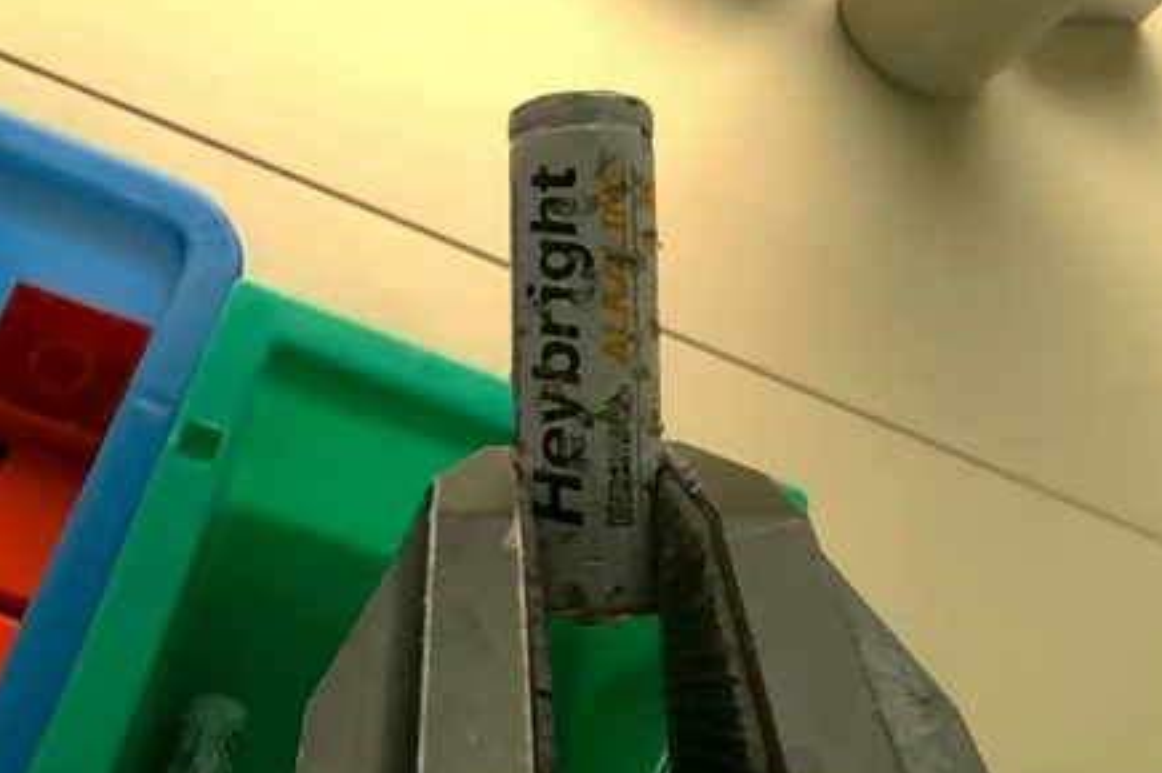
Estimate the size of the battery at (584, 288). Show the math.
Actual size ~ 4.6 cm
Edge pixels: (579, 94), (593, 616)
Size in pixels = sqrt((593 - 579)**2 + (616 - 94)**2) = 522 px
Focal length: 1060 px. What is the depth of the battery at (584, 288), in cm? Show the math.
Distance = focal length * actual size / size in pixels = 1060 * 4.6 / 522 = 9.3 cm
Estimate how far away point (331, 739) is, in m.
0.063
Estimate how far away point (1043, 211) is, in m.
0.407
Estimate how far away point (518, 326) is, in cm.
9.5
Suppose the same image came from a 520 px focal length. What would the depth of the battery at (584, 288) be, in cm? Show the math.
Distance = focal length * actual size / size in pixels = 520 * 4.6 / 522 = 4.6 cm
